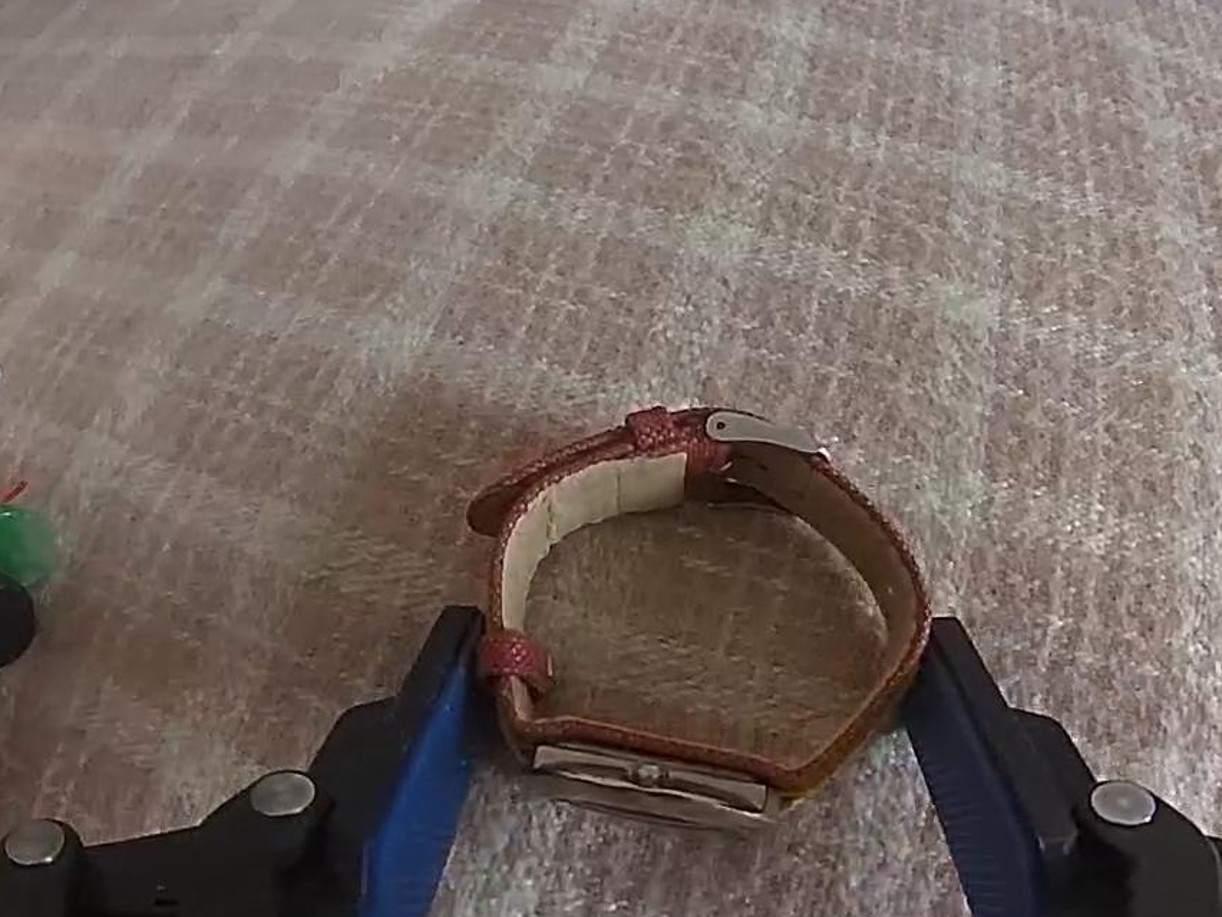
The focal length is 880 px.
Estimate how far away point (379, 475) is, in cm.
13.9
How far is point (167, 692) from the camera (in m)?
0.117
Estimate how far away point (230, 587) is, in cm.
12.7
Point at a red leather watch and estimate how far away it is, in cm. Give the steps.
Position in the image: (664, 458)
Edge pixels: (498, 715), (891, 524)
Apparent span = sqrt((891 - 498)^2 + (715 - 524)^2) = 437 px
Real span: about 5.7 cm
Depth = focal length * real span / apparent span = 880 * 5.7 / 437 = 11.5 cm
